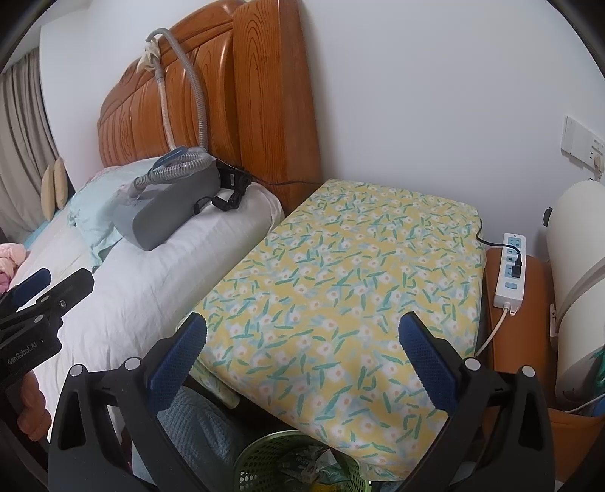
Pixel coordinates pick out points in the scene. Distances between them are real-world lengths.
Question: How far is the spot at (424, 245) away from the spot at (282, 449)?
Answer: Approx. 56.4 centimetres

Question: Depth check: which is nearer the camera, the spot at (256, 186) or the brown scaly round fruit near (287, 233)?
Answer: I'd need a view that shows the brown scaly round fruit, and this one doesn't.

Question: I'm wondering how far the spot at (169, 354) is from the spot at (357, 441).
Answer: Approx. 22.0 centimetres

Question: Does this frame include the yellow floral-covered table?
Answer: Yes

